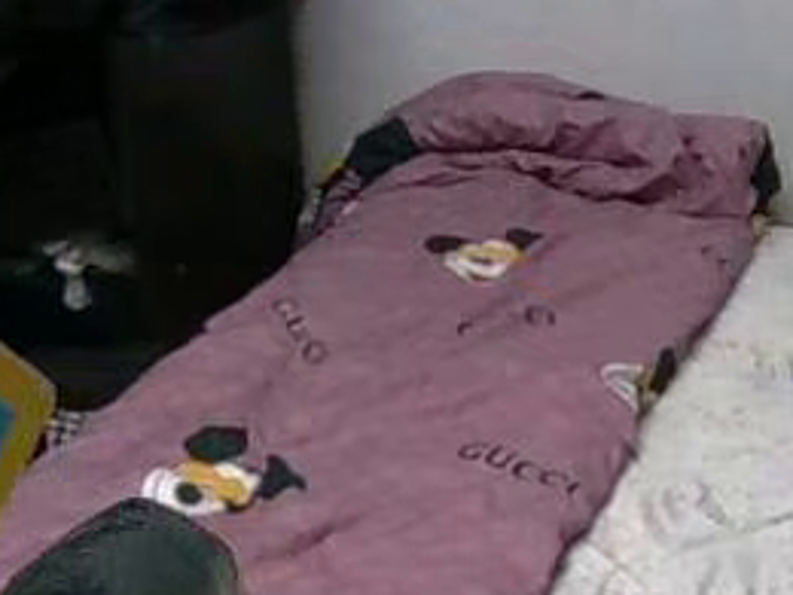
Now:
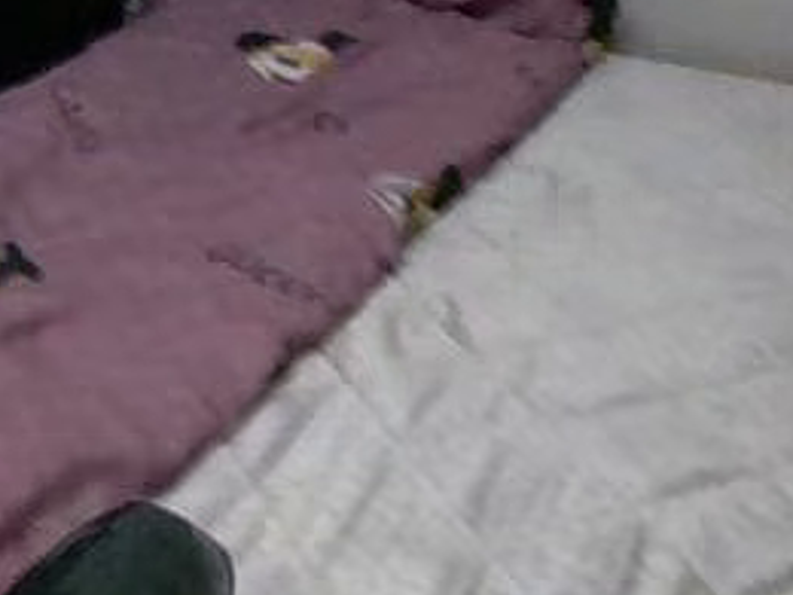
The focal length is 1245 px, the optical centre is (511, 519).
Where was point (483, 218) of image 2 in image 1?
[701, 396]
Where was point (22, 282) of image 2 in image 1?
[293, 492]
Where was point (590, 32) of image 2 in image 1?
[756, 208]
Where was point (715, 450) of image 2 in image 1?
out of view
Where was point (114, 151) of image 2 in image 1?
[343, 359]
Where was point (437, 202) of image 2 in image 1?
[657, 385]
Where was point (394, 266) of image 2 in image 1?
[636, 451]
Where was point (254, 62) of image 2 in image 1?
[450, 264]
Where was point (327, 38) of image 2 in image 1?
[511, 235]
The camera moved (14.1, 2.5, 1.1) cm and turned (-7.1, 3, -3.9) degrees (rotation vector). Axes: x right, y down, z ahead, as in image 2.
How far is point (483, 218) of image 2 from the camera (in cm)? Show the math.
Match in image 1: (701, 396)
Lens distortion: small
Corrected for the turn = (701, 396) rotated by (7.1, -3, 3.9) degrees = (651, 250)
Shift in x = 651 − 483 = 168 px
Pixels from centre = 651 − 511 = 140 px
Depth = (focal length × move right − pixels from centre × move ahead) / shift = (1245 × 14.1 − 140 × 1.1) / 168 = (17554.5 − 154) / 168 = 17400.5 / 168 = 103.6 cm
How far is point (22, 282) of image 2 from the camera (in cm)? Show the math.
Match in image 1: (293, 492)
Lens distortion: small
Corrected for the turn = (293, 492) rotated by (7.1, -3, 3.9) degrees = (230, 318)
Shift in x = 230 − 22 = 208 px
Pixels from centre = 230 − 511 = -281 px
Depth = (focal length × move right − pixels from centre × move ahead) / shift = (1245 × 14.1 − (-281) × 1.1) / 208 = (17554.5 − (-309.1)) / 208 = 17863.6 / 208 = 85.9 cm
